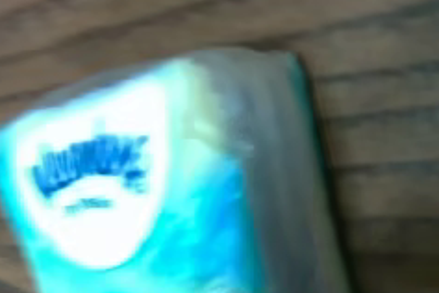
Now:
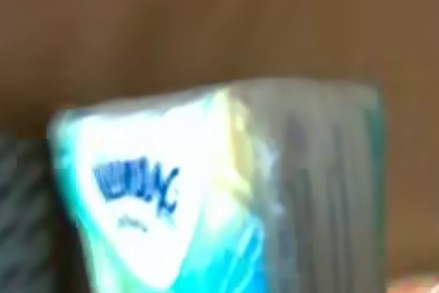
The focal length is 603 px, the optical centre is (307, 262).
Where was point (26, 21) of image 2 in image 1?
out of view
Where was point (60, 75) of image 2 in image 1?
out of view
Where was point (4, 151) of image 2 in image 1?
out of view
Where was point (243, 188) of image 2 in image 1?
moved
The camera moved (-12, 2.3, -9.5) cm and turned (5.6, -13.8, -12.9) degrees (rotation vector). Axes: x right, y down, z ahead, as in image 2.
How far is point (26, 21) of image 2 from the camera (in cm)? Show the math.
Match in image 1: out of view, so can't triangulate
Depth ~ 56.3 cm
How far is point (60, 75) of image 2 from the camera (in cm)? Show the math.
Match in image 1: out of view, so can't triangulate
Depth ~ 53.0 cm
